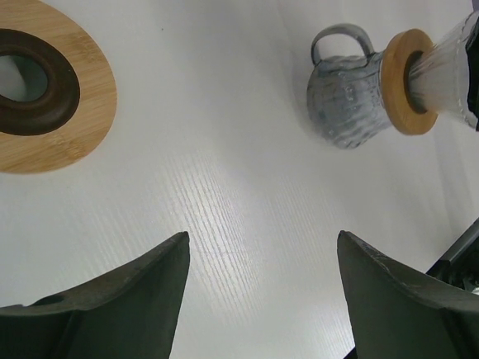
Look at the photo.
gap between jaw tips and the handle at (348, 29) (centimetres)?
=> 32.7
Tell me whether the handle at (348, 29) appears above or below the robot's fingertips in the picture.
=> above
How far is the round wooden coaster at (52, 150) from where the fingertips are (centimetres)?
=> 17.3
